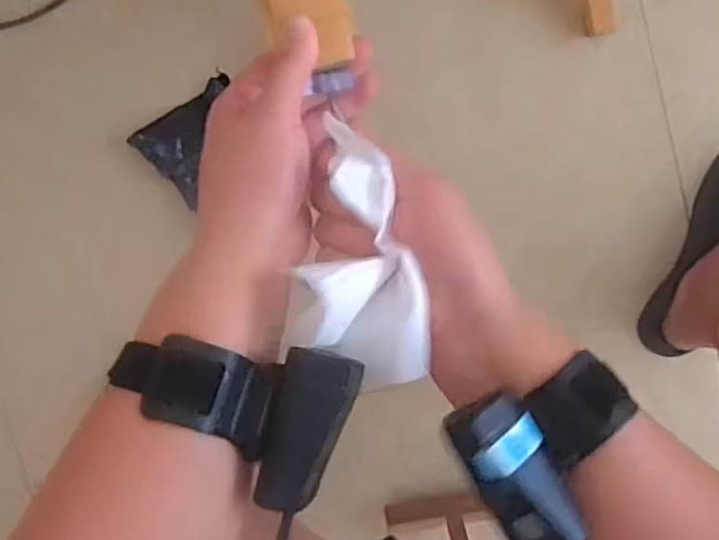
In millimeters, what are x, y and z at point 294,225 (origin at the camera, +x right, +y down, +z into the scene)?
(-31, -21, 323)

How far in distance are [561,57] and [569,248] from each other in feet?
0.732

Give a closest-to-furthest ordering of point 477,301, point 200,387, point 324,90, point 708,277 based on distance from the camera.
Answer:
point 200,387 → point 477,301 → point 324,90 → point 708,277

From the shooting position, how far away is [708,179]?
0.767 metres

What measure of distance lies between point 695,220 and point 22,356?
79.4 centimetres

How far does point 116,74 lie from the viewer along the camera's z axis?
763mm

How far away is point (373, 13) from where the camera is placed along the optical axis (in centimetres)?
77.5

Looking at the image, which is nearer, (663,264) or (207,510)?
(207,510)

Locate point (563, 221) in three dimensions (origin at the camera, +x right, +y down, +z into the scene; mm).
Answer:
(236, -56, 773)

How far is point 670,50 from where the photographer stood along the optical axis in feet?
2.504

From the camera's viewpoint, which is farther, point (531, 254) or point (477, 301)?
point (531, 254)

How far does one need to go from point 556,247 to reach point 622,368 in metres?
0.157

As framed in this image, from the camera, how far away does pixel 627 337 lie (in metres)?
0.768

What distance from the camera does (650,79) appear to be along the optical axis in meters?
0.770

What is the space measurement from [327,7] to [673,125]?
576 mm

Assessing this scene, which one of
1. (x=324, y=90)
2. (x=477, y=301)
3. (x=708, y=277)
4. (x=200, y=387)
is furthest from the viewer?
(x=708, y=277)

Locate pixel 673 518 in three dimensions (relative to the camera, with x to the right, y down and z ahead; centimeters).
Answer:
(13.9, 11.0, 29.6)

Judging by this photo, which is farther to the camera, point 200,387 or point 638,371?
point 638,371

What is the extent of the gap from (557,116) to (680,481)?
0.562 metres

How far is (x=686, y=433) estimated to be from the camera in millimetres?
780

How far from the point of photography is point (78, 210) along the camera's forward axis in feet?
2.566

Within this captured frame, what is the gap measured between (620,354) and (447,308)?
0.529 meters

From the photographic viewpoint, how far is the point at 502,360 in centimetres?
30.8
